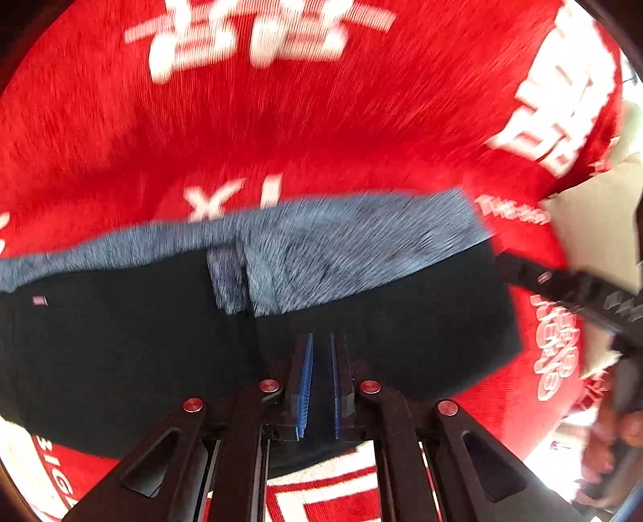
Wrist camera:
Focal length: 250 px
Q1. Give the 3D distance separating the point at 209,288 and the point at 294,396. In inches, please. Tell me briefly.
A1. ~4.2 inches

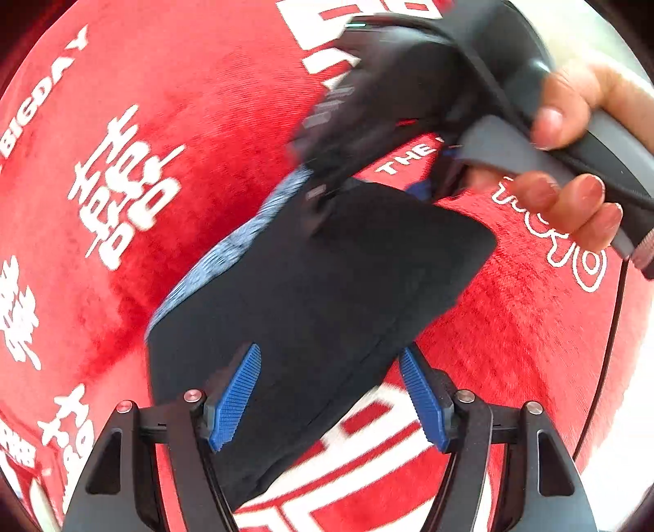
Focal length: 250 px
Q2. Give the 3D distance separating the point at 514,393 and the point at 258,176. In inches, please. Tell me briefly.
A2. ~12.5 inches

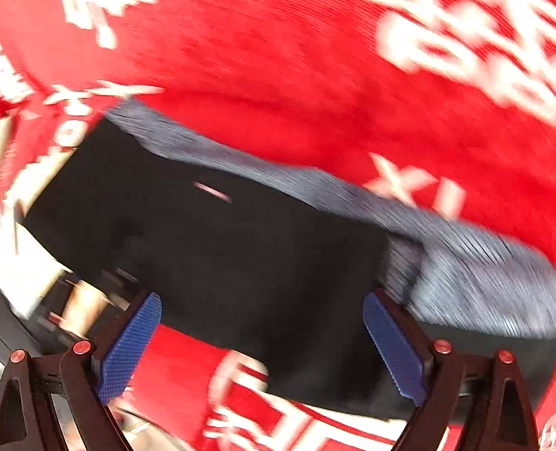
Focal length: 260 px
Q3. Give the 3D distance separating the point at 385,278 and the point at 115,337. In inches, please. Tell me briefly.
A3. ~8.4 inches

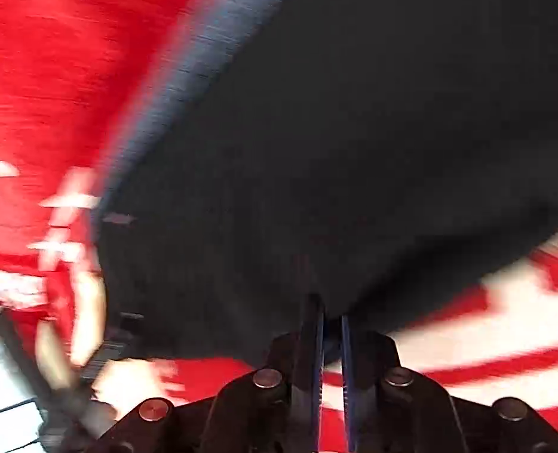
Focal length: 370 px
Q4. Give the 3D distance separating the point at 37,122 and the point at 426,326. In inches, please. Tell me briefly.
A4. ~14.2 inches

